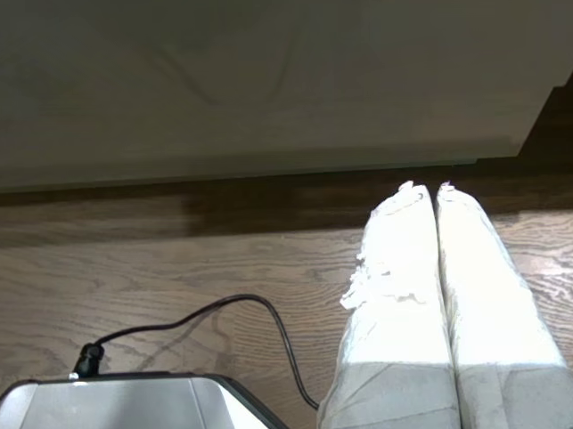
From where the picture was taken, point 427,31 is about 23 inches away.
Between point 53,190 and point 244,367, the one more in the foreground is point 244,367.
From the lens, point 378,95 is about 27 inches away.
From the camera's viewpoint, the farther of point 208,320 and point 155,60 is point 208,320.
